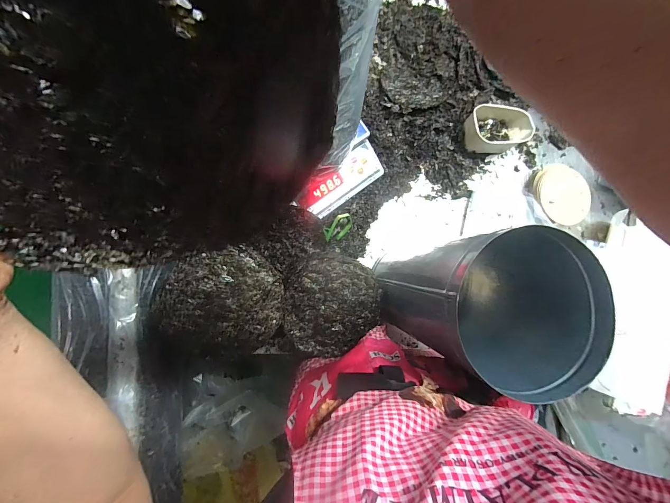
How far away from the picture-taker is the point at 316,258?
2.153 feet

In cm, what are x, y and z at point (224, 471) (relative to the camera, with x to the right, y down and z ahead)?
(-43.2, 86.4, 118.6)

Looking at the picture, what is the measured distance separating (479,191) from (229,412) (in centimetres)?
108.8

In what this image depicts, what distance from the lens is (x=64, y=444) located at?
0.205 m

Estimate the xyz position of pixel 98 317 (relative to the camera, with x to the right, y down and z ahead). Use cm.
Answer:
(-41.7, 11.6, 53.1)

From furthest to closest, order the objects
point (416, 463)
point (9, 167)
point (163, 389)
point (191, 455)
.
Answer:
point (191, 455) → point (163, 389) → point (416, 463) → point (9, 167)

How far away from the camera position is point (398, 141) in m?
0.819

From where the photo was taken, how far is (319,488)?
231 mm

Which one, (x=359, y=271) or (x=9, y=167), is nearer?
(x=9, y=167)

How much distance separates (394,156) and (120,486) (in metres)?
0.784

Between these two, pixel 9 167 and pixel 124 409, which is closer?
pixel 9 167

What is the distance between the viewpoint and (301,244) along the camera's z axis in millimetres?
743

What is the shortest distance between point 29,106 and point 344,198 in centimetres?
65.2

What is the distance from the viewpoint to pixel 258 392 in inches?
47.19

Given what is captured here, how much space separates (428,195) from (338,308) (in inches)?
16.98

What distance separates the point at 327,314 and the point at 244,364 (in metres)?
0.717

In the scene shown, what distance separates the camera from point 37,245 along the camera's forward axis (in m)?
0.156

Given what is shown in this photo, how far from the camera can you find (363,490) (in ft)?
0.709

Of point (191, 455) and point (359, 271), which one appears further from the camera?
point (191, 455)

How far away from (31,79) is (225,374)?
118.7 cm

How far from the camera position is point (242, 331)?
0.549m

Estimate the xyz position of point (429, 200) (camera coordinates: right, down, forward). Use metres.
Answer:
(0.264, -0.143, 0.845)

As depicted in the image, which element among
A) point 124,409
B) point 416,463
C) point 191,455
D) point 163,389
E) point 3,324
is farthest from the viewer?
point 191,455
